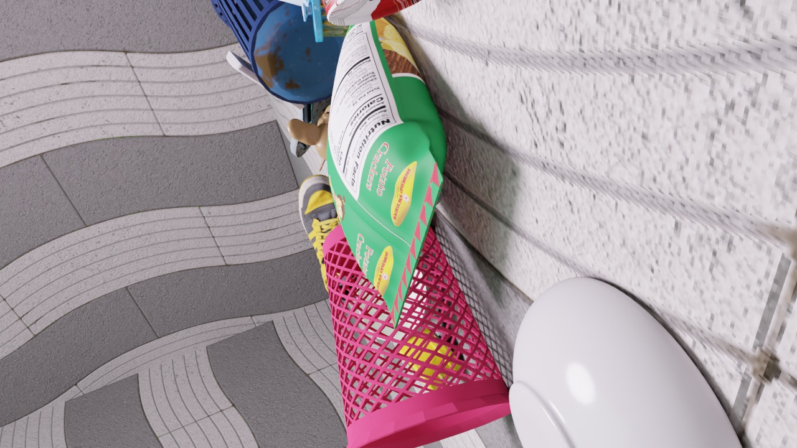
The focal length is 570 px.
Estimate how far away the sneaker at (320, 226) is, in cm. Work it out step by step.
Edges: (303, 181), (328, 291)
Physical size across the view ≈ 20.2 cm
Apparent size = √((328 − 303)² + (291 − 181)²) = 113 px
Distance = focal length × physical size ÷ apparent size = 570 × 20.2 ÷ 113 = 101.9 cm
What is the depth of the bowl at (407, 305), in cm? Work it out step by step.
Edges: (371, 326), (427, 290)
Physical size across the view ≈ 8.7 cm
Apparent size = √((427 − 371)² + (326 − 290)²) = 67 px
Distance = focal length × physical size ÷ apparent size = 570 × 8.7 ÷ 67 = 74.0 cm
